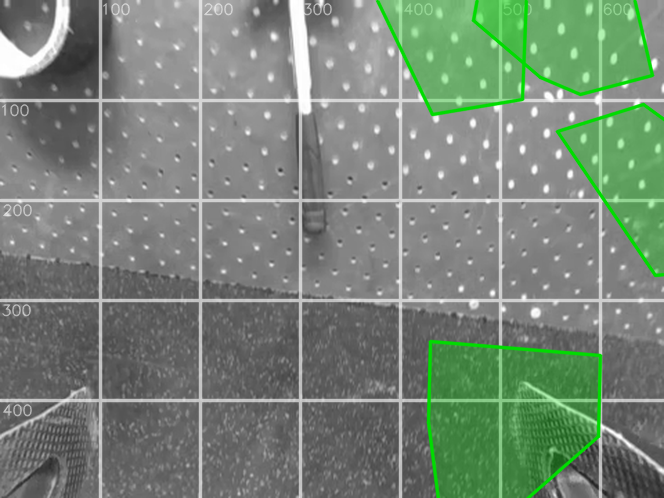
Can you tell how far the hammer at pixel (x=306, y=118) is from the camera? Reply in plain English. The camera sees the hammer at pixel (x=306, y=118) at a depth of 31.2 cm.
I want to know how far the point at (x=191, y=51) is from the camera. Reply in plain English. Along the camera's viewing axis, the point at (x=191, y=51) is 30.0 cm out.
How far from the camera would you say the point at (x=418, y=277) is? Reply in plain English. The point at (x=418, y=277) appears at a camera distance of 36.7 cm.
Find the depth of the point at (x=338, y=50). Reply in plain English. Relative to the camera, the point at (x=338, y=50) sits at a depth of 29.7 cm.
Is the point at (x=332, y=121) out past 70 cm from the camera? No.
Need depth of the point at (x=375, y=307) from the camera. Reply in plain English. The point at (x=375, y=307) lies at roughly 37.9 cm from the camera.
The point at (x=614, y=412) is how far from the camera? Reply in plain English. The distance from the camera to the point at (x=614, y=412) is 31.5 cm.
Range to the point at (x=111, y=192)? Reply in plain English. The distance from the camera to the point at (x=111, y=192) is 34.6 cm.
